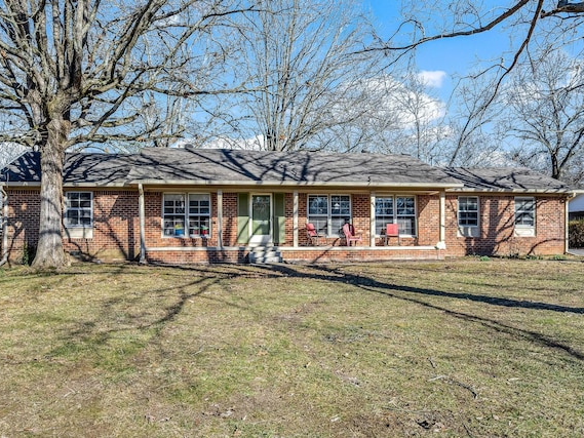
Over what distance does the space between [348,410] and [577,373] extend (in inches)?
95.7

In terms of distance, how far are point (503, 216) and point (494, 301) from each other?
1066cm

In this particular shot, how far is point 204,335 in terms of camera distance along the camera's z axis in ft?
17.8

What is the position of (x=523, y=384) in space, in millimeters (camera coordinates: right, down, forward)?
(2084, 1486, 3888)

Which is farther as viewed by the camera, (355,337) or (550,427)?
(355,337)

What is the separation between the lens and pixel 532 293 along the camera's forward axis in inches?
341

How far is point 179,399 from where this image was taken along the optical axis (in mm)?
3518

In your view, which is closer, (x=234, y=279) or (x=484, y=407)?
(x=484, y=407)

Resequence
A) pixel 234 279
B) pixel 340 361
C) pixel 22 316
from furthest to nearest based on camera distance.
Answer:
pixel 234 279
pixel 22 316
pixel 340 361

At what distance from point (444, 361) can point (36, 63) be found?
11360 mm

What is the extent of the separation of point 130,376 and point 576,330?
5587 millimetres

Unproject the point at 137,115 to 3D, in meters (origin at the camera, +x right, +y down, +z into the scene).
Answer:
(-4.55, -3.04, 12.36)

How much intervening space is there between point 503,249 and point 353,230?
6.54 metres

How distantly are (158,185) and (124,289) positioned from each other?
5.54 meters

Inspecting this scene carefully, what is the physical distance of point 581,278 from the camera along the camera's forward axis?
10887 millimetres

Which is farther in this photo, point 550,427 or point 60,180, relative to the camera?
point 60,180

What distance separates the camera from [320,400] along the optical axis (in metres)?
3.53

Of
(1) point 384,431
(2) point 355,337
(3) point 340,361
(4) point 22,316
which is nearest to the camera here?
(1) point 384,431

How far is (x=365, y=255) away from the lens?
49.1 ft

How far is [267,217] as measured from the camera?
15020mm

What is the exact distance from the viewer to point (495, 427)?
3.09 meters

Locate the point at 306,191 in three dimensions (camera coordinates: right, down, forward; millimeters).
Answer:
(499, -971, 14965)

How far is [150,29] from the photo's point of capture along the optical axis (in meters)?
10.9
